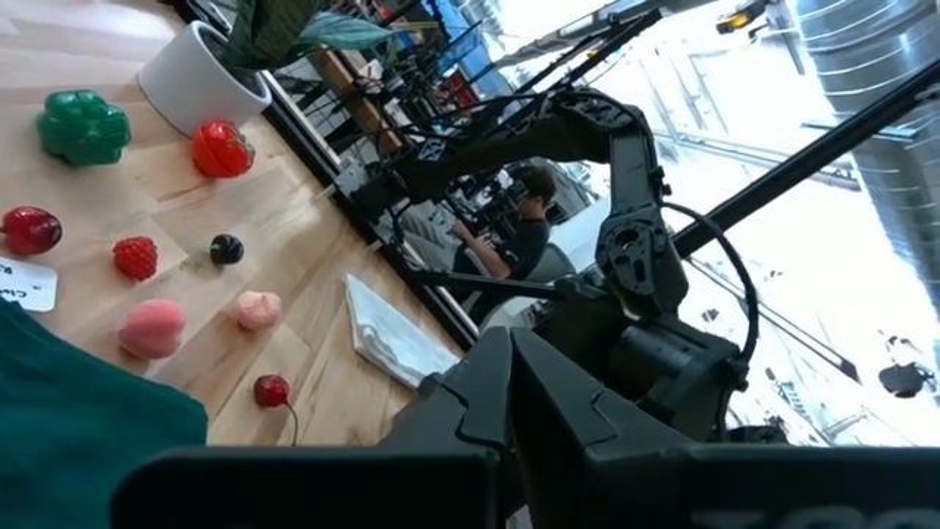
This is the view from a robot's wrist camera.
Forward distance along the approach axis, fingertips to the white tag in centimetres? Roughly is fine. roughly 12 centimeters
Forward distance along the approach axis, fingertips to the red cherry near column 31, row 227 in centimetres? Roughly is fine. roughly 14 centimeters
Forward distance along the approach axis, fingertips to the small red tomato near column 223, row 153 in centimetres? Roughly is fine. roughly 35 centimeters
Compute the x-y correction (gripper frame, no approach) needed to point the gripper at the small red tomato near column 223, row 153. Answer in centimetres. Roughly is fine. 24 centimeters to the left and 1 centimeter up
How far do I shift left or right to line up with the red cherry near column 31, row 227 in centimetres? Roughly is fine. 24 centimeters to the left
The gripper needs to line up with the white tag; what side-to-side move does that take in centimetres? Roughly is fine. 24 centimeters to the left
